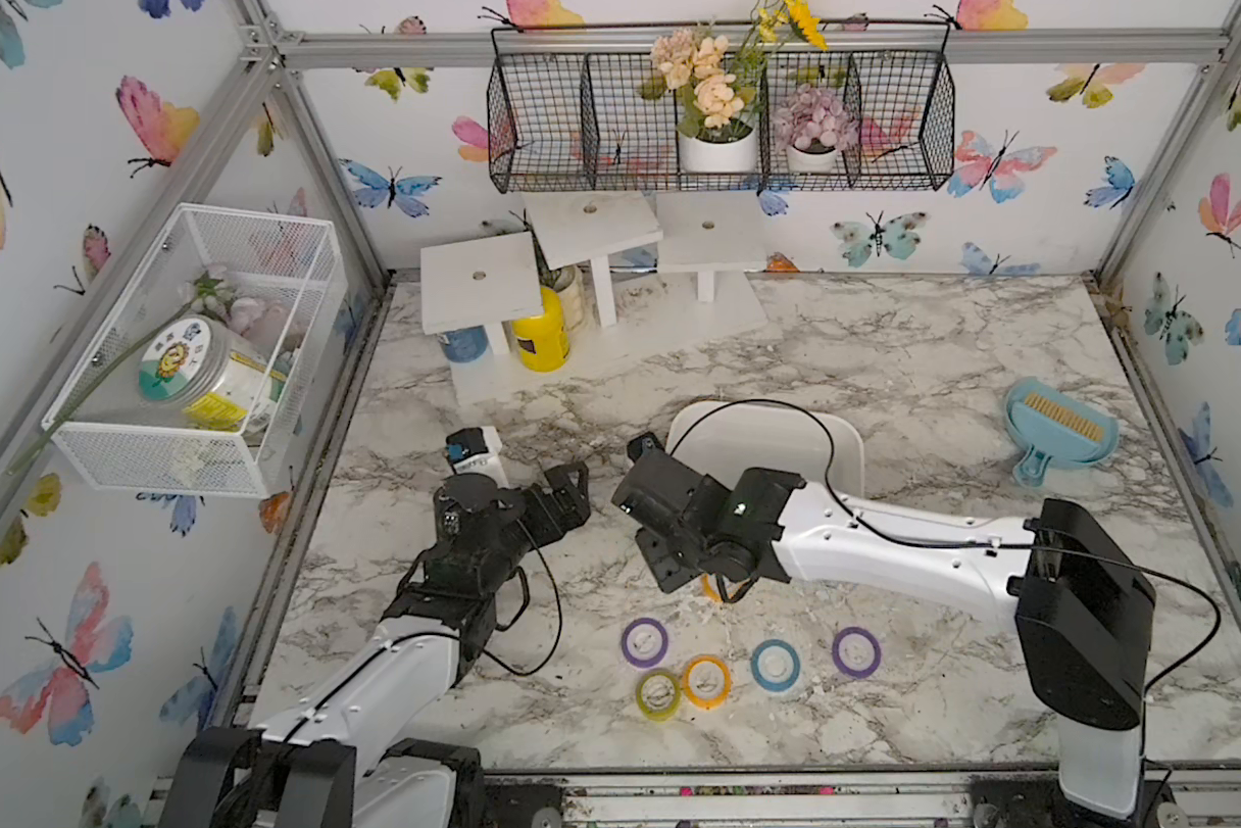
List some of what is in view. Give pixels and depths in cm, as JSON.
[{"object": "yellow-green tape roll", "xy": [657, 715], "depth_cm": 81.8}, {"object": "blue cup", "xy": [469, 344], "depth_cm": 107.8}, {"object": "yellow bottle", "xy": [542, 344], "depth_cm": 103.9}, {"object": "white tiered stand", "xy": [493, 283], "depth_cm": 101.5}, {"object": "yellow artificial flower stem", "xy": [784, 2], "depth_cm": 83.3}, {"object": "glass jar behind bottle", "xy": [576, 281], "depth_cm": 111.1}]
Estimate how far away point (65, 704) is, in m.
0.683
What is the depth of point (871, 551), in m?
0.535
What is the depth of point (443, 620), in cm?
62.3
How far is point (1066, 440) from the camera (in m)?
1.029
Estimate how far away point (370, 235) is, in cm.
120.7
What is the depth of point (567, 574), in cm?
92.4
